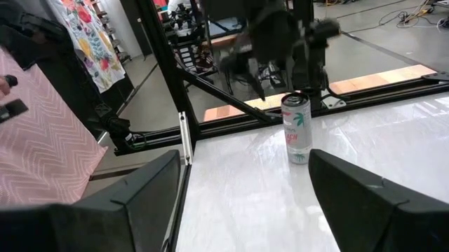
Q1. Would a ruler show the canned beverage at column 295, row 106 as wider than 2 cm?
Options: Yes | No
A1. Yes

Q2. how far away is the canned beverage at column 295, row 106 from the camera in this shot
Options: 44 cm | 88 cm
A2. 44 cm

